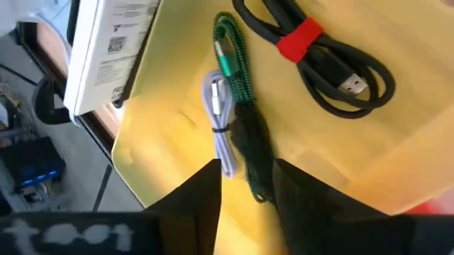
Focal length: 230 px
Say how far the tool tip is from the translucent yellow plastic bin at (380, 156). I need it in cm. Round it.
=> Approx. 11 cm
